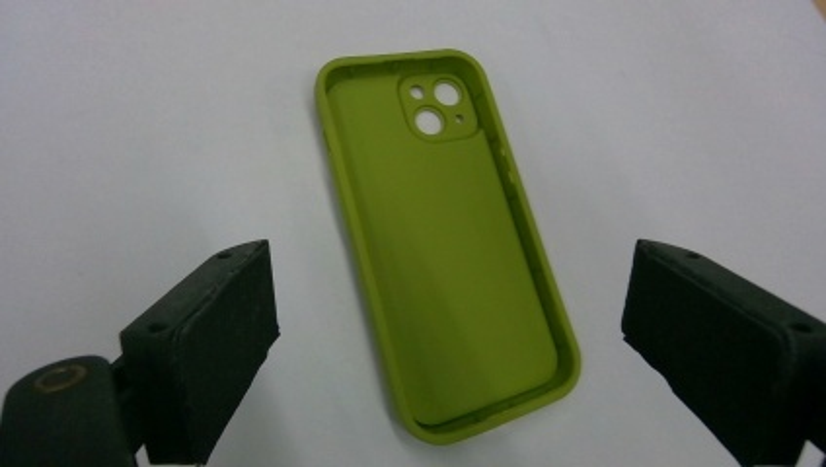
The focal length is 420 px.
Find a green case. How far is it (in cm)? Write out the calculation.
Pixel: (480, 353)
Opposite edges: (383, 55), (500, 422)
Size in pixels = sqrt((500 - 383)^2 + (422 - 55)^2) = 385 px
True size ≈ 15.7 cm
Distance from the camera = focal length * true size / size in pixels = 420 * 15.7 / 385 = 17.1 cm
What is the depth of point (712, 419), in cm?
7.5
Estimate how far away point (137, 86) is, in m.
0.164
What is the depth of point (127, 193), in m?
0.154
